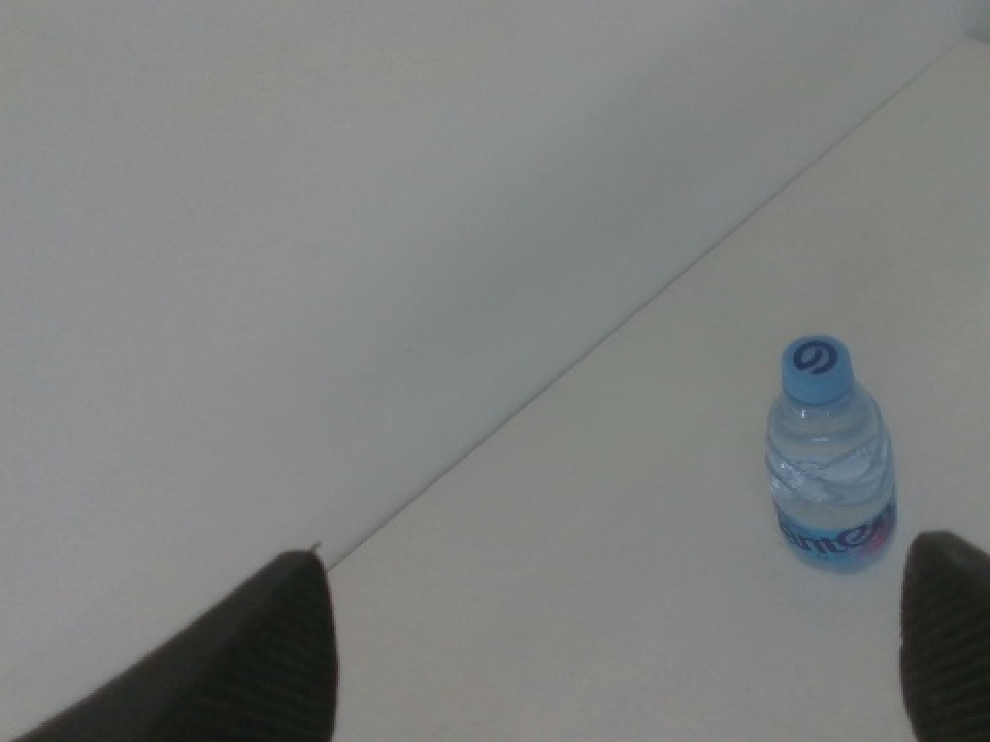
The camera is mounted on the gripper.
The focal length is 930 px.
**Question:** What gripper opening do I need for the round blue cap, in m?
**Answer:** Around 0.030m

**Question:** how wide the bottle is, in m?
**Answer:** Around 0.061m

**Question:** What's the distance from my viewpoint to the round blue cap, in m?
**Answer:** Around 0.424m

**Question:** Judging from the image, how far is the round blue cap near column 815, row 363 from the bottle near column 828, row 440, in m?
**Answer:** Around 0.038m

